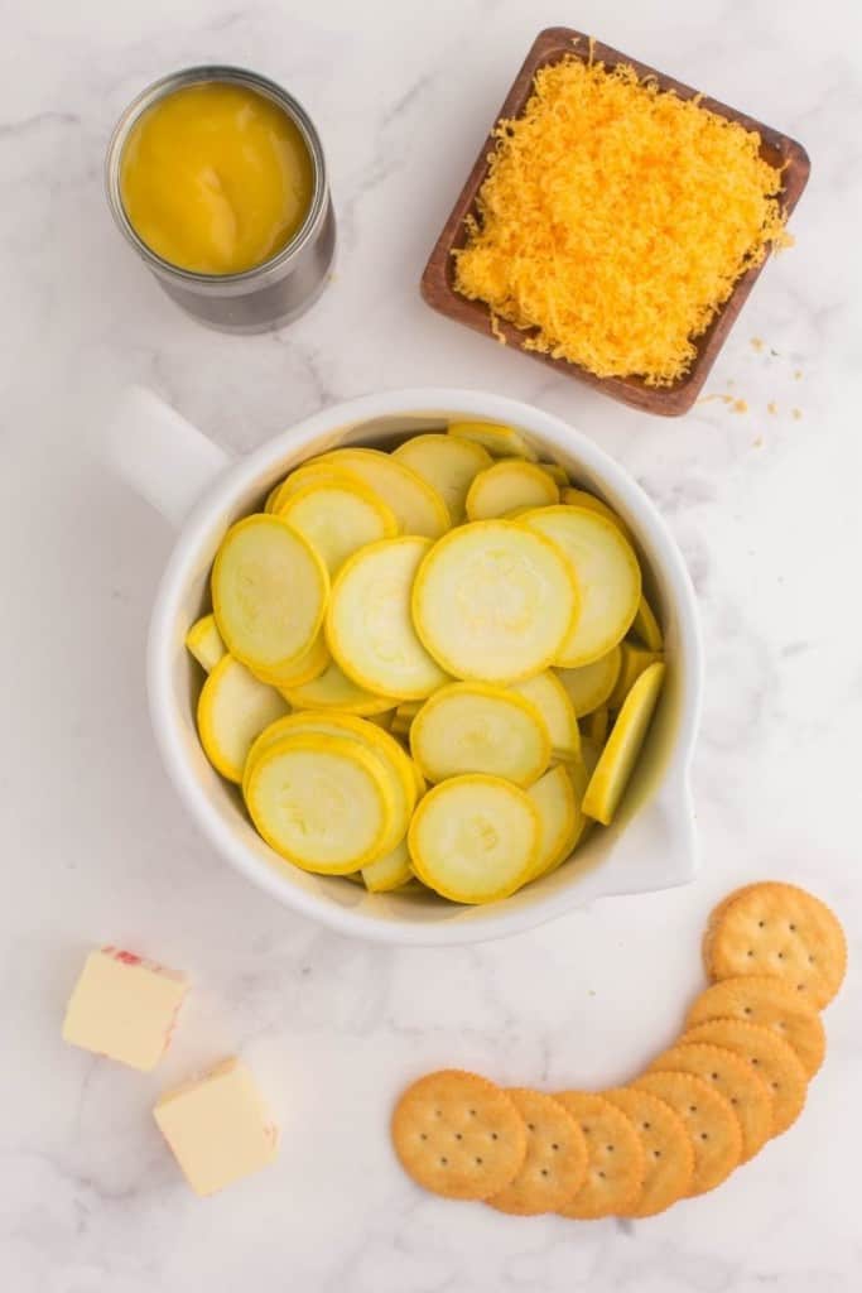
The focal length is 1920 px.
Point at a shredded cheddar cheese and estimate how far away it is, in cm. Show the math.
Location: (616, 221)
Endpoints: (497, 335), (720, 118)
Apparent size = sqrt((720 - 497)^2 + (335 - 118)^2) = 311 px
True size: about 10.4 cm
Distance from the camera = focal length * true size / apparent size = 1920 * 10.4 / 311 = 64.2 cm
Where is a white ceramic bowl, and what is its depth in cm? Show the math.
Location: (178, 678)
Endpoints: (111, 429), (685, 879)
Apparent size = sqrt((685 - 111)^2 + (879 - 429)^2) = 729 px
True size: about 22.0 cm
Distance from the camera = focal length * true size / apparent size = 1920 * 22.0 / 729 = 57.9 cm
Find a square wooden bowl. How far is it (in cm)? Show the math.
Location: (468, 206)
Endpoints: (577, 32), (627, 404)
Apparent size = sqrt((627 - 577)^2 + (404 - 32)^2) = 375 px
True size: about 12.8 cm
Distance from the camera = focal length * true size / apparent size = 1920 * 12.8 / 375 = 65.5 cm
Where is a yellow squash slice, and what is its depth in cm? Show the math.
Location: (381, 621)
Endpoints: (374, 543), (389, 695)
Apparent size = sqrt((389 - 374)^2 + (695 - 543)^2) = 153 px
True size: about 4.7 cm
Distance from the camera = focal length * true size / apparent size = 1920 * 4.7 / 153 = 59.0 cm
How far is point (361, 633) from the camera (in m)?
0.59
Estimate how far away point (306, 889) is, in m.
0.59
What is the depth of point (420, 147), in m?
0.69
